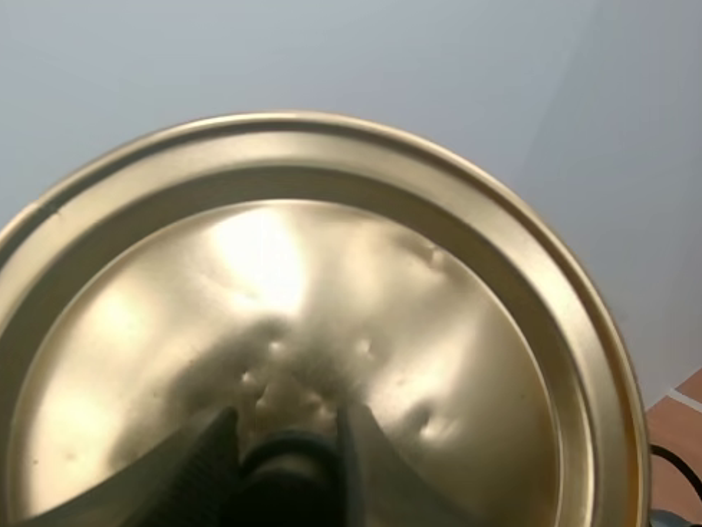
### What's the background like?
A plain, pale blue-grey surface.

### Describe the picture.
A close-up of a round, dented gold-coloured metal object against a pale blue-grey surface, with dark gripper parts at the bottom and some reddish-brown tiling at the right edge.

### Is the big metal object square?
No, it's round.

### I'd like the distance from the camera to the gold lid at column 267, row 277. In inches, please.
6 inches.

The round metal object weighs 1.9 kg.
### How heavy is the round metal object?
1.9 kg

